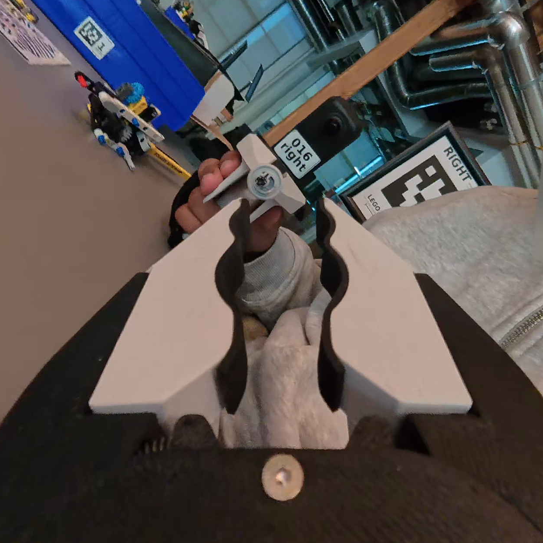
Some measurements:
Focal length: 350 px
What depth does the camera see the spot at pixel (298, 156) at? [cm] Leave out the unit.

33.1

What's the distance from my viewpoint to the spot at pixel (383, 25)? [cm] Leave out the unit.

348.3

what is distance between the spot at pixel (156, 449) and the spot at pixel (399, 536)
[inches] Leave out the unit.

1.6

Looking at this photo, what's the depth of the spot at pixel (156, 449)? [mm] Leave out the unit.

65

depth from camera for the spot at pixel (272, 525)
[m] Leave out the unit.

0.049

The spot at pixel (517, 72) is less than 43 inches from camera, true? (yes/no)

No.

